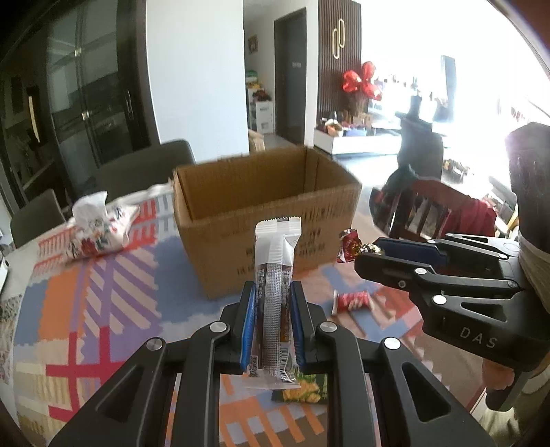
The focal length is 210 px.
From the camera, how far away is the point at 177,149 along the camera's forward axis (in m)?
0.610

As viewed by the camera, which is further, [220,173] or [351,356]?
[220,173]

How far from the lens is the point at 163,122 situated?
1050mm

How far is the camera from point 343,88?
6.538 feet

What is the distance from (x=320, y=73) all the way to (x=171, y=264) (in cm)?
253.4

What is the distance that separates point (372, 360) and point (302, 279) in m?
0.267

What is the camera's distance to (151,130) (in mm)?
1037

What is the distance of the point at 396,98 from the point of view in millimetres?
2360

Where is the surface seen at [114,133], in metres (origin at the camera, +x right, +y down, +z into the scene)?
(-1.057, -0.674, 1.002)

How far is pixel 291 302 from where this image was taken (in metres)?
0.105

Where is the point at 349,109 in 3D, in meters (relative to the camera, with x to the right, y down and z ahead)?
(0.992, -1.590, 2.247)

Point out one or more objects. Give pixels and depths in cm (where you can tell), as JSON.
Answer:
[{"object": "floral tissue pack", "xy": [99, 230], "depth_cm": 33.9}, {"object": "green packet", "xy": [302, 392], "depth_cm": 19.1}, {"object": "open cardboard box", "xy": [264, 213], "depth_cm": 22.1}, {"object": "red snack packet", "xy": [354, 300], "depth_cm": 27.4}, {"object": "long clear-and-white snack bar", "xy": [275, 275]}]

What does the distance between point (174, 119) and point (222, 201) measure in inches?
43.26

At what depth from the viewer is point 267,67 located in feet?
9.191

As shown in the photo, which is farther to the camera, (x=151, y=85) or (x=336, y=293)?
(x=151, y=85)

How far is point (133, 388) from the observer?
0.147ft

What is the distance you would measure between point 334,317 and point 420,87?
4.107 metres

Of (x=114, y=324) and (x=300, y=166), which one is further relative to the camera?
(x=300, y=166)
